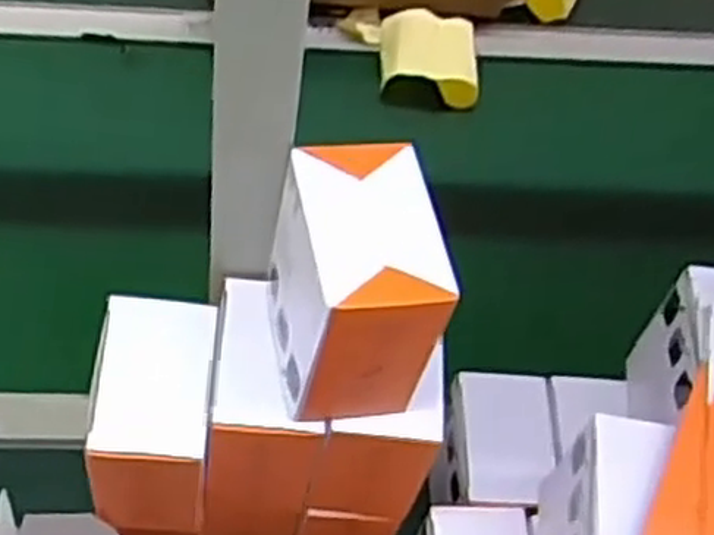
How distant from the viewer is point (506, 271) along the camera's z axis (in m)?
1.034

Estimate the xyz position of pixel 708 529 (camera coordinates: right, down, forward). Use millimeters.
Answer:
(178, 134, 526)

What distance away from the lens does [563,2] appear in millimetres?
1081

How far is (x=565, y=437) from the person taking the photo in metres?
0.674

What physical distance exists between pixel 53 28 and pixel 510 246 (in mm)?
497

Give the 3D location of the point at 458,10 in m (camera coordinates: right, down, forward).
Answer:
(0.098, -0.252, 1.054)

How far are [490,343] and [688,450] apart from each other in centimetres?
47.5

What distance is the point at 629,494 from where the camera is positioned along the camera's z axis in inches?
21.48

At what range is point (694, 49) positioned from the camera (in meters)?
1.088

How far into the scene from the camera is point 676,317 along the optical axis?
64.5cm

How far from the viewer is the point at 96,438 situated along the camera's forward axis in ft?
1.761

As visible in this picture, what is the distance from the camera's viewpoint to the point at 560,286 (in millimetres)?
1003

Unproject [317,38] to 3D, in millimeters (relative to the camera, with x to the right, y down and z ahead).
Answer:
(-42, -226, 1048)

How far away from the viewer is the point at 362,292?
1.539 ft
